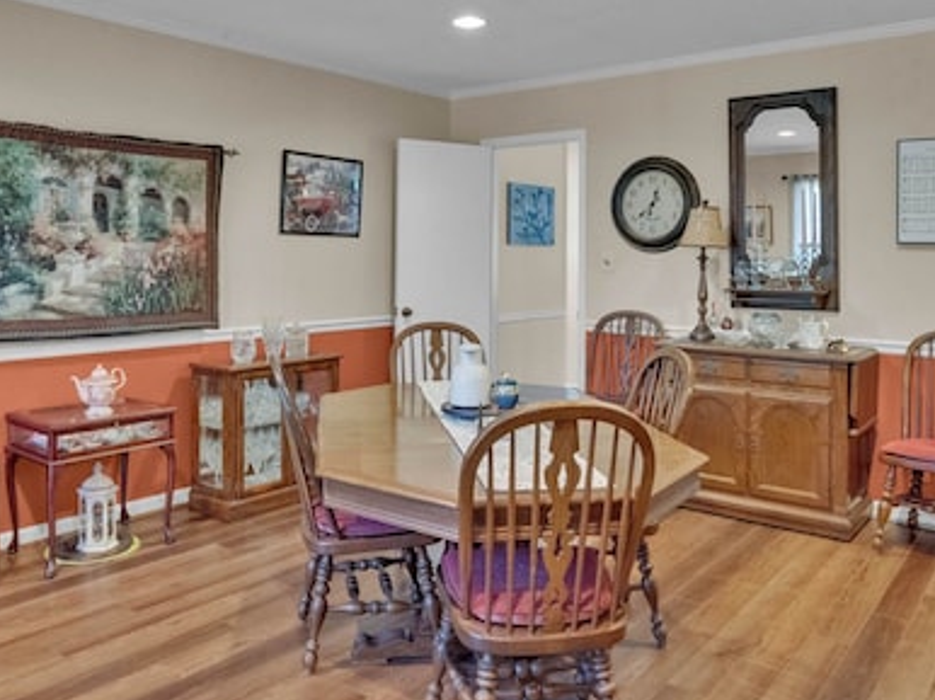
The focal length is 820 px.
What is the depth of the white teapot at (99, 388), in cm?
355.9
